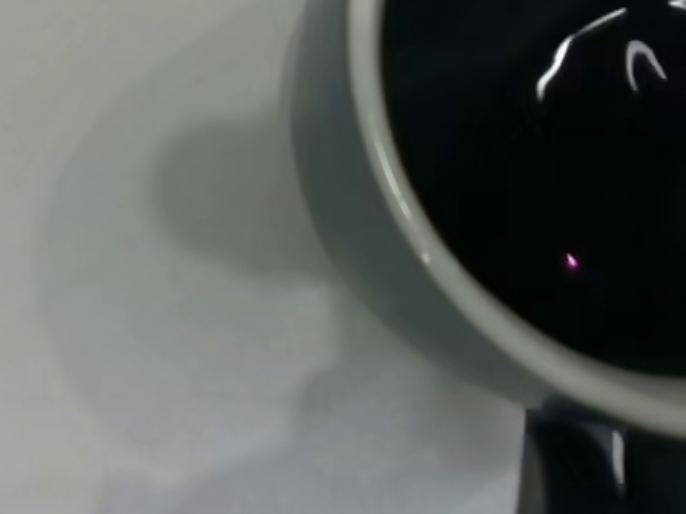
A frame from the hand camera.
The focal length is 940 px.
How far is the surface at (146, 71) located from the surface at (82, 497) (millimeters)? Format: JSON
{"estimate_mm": 88}
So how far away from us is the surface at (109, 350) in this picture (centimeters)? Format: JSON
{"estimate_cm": 19.1}
